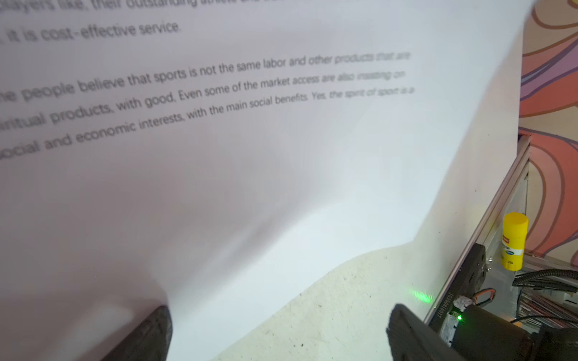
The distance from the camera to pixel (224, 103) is 9.3 cm.
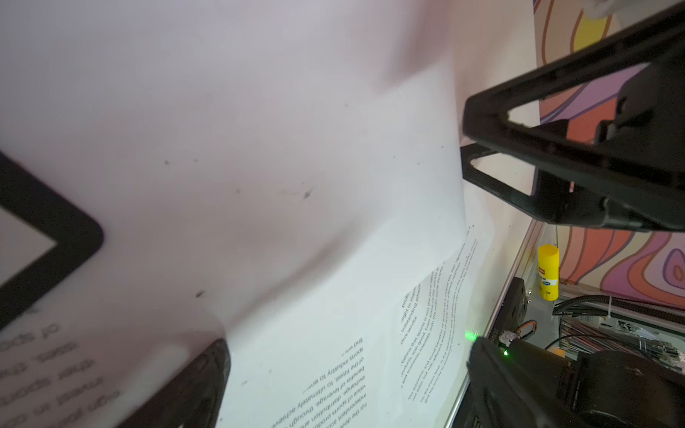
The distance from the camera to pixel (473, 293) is 24.7 cm.
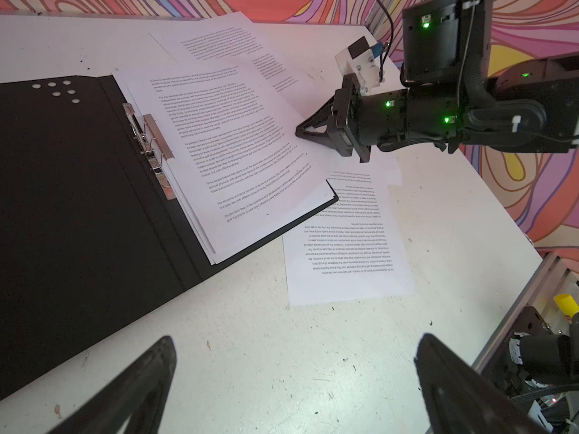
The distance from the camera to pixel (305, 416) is 26.2 cm.
